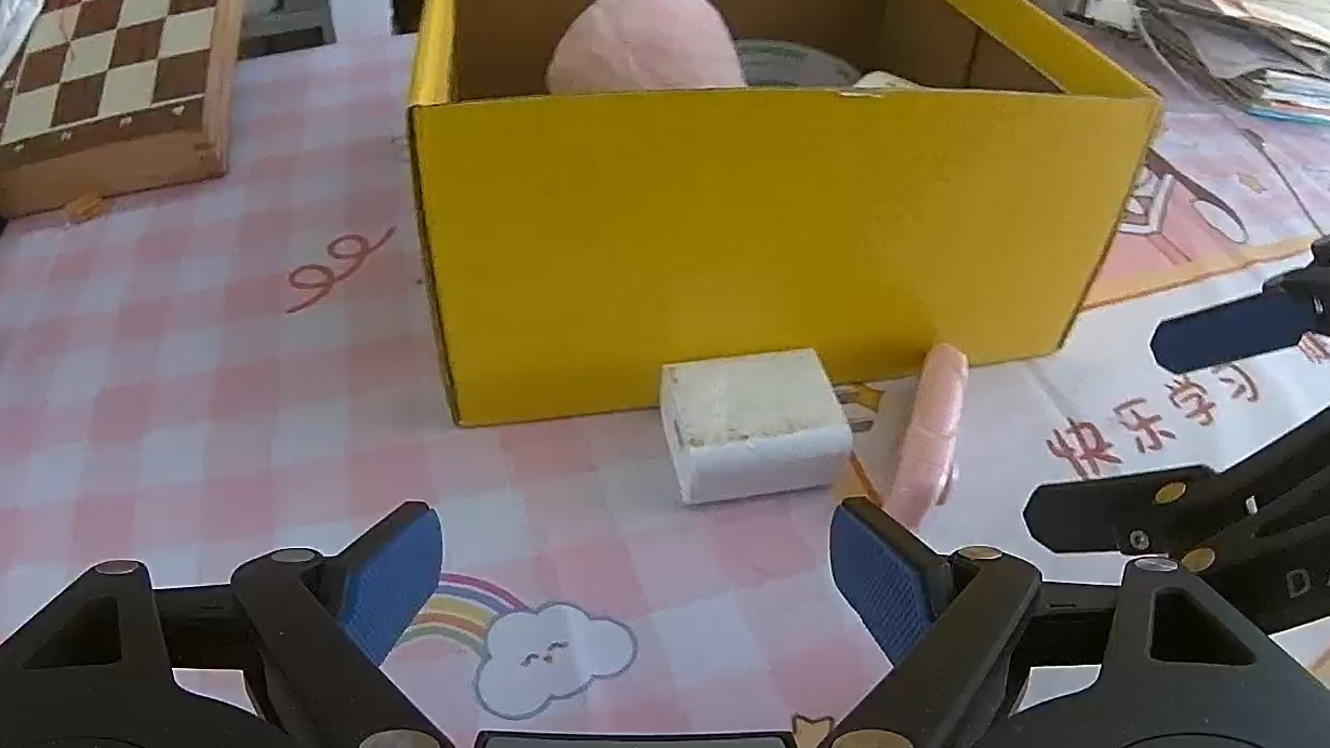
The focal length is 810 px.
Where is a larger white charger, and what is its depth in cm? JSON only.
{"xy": [759, 424], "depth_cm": 23.8}
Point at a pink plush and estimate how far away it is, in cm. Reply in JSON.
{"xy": [651, 34], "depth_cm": 29.8}
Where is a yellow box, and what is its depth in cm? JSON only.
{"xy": [603, 239], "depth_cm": 21.9}
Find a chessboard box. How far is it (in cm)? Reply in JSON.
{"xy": [159, 156], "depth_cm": 34.4}
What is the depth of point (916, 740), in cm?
6.0
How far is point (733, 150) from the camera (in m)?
0.208
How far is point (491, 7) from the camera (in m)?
0.372
